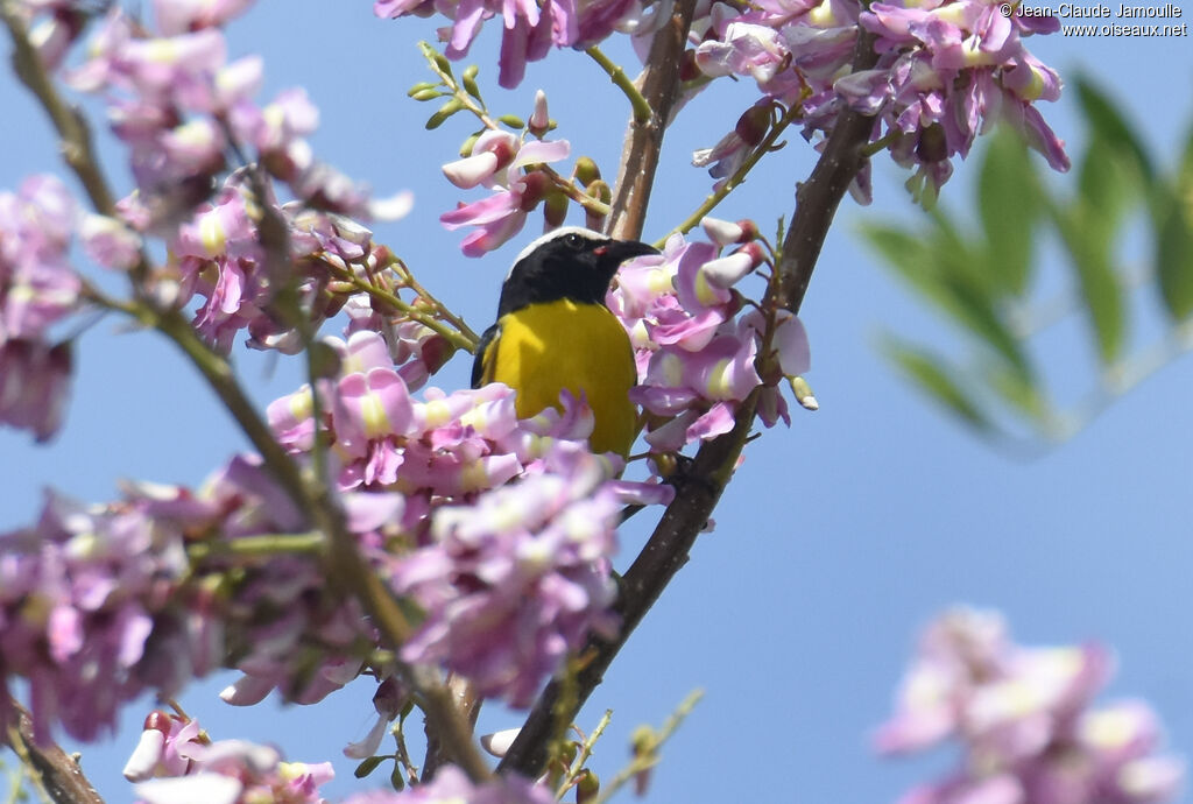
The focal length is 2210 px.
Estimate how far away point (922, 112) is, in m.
0.62
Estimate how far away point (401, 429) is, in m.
0.53
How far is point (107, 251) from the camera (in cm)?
42.0
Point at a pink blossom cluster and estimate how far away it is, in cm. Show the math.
Location: (473, 517)
Endpoints: (337, 343), (584, 636)
Size in the image = √((584 - 337)² + (636 - 343)²) = 383 px
Actual size ≈ 7.6 cm
Distance = focal length × actual size / size in the image = 2210 × 7.6 / 383 = 43.9 cm
